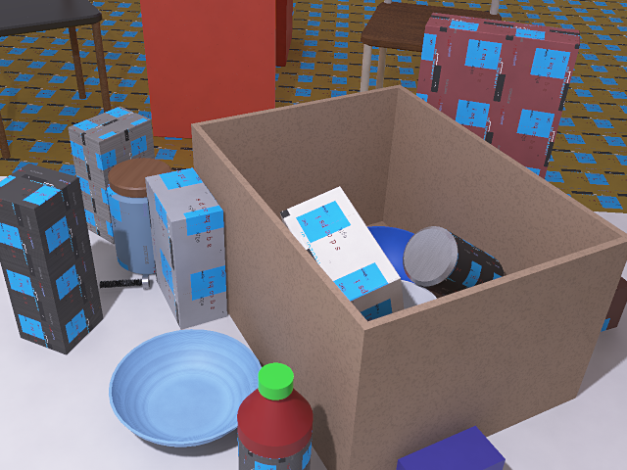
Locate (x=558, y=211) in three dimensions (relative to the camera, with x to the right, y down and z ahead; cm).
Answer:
(25.7, -2.4, 74.6)

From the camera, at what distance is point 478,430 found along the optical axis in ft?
2.355

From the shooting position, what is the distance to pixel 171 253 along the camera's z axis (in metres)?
0.808

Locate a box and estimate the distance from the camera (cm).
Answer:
(347, 253), 65.5 cm

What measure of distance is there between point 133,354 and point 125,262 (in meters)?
0.197

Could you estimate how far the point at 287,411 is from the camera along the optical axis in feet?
1.944

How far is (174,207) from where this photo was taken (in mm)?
797

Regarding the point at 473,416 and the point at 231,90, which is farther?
the point at 231,90

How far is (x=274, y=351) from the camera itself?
76.6 centimetres

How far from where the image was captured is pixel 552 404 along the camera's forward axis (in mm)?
784

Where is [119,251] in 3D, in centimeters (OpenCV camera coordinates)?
(-26.2, 2.2, 94.0)

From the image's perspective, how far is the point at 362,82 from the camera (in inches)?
93.53

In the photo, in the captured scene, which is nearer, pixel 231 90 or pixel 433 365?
pixel 433 365

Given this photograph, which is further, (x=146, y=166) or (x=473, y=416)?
(x=146, y=166)

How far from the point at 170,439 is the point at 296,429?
7.27 inches

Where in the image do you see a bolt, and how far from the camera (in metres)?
[126,283], 0.916 metres

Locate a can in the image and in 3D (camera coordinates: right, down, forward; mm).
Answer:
(447, 261), at (138, 28, 732)

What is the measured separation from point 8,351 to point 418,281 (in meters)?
0.486

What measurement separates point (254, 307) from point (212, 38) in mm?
1812

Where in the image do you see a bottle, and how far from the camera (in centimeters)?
(274, 424), 59.0 centimeters

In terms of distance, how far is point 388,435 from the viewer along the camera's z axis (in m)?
0.657
